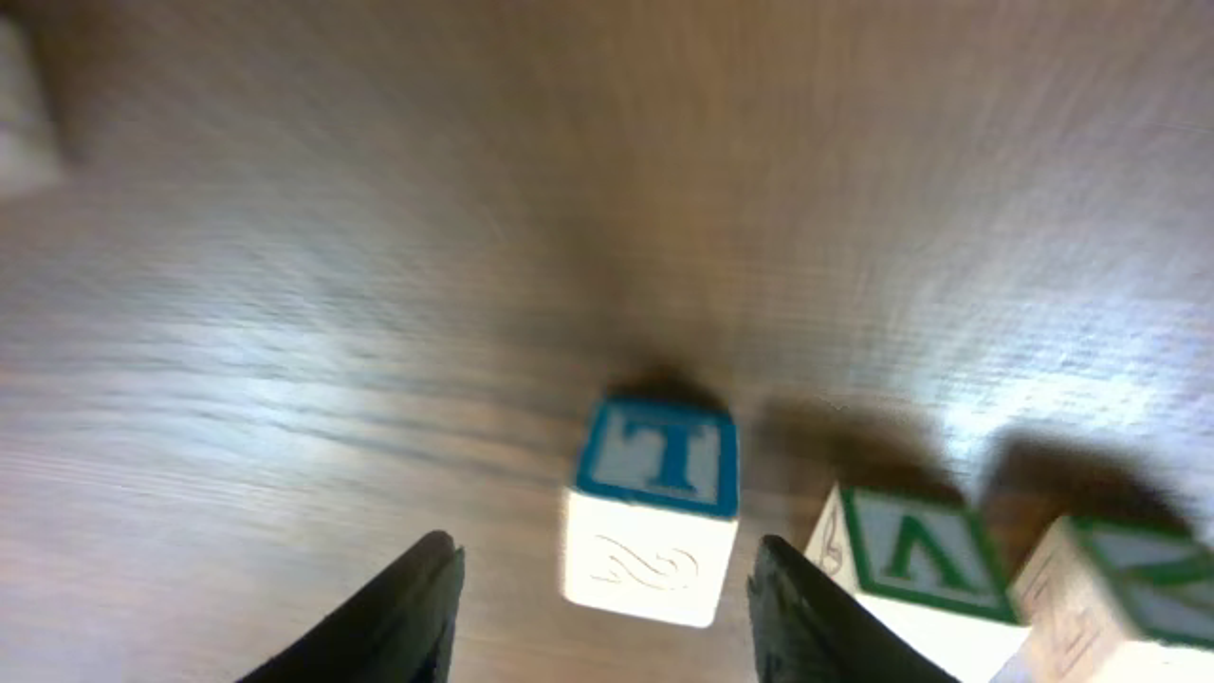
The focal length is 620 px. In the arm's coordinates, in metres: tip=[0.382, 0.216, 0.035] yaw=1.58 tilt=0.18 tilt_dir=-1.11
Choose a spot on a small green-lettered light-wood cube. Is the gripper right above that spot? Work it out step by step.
Small green-lettered light-wood cube: at (900, 549)
Where the gripper would land: (615, 495)
Offset right in the picture ≈ 0.054 m
Offset up in the picture ≈ -0.017 m
Picture right, in the arm's axes = (cos(yaw), sin(yaw)) = (cos(1.58), sin(1.58)) = (-0.009, 1.000)
Picture up, in the arm's axes = (-sin(yaw), cos(yaw)) = (-1.000, -0.009)
Move = offset right × picture right + offset up × picture up = 0.054 × (-0.009, 1.000) + (-0.017) × (-1.000, -0.009) = (0.017, 0.054) m
New position = tip + move = (0.382, 0.216) + (0.017, 0.054) = (0.399, 0.270) m
Distance to move = √(0.017² + 0.054²) = 0.057 m
Lined up (within 0.02 m)? 0.057 ≥ 0.02, so no
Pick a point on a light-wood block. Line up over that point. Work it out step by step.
Light-wood block: at (651, 496)
Where the gripper would land: (615, 495)
Offset right in the picture ≈ 0.006 m
Offset up in the picture ≈ 0.000 m
Picture right, in the arm's axes = (cos(yaw), sin(yaw)) = (cos(1.58), sin(1.58)) = (-0.009, 1.000)
Picture up, in the arm's axes = (-sin(yaw), cos(yaw)) = (-1.000, -0.009)
Move = offset right × picture right + offset up × picture up = 0.006 × (-0.009, 1.000) + 0.000 × (-1.000, -0.009) = (0.000, 0.006) m
New position = tip + move = (0.382, 0.216) + (0.000, 0.006) = (0.382, 0.222) m
Distance to move = √(0.000² + 0.006²) = 0.006 m
Lined up to begin with (within 0.02 m)? 0.006 < 0.02, so yes
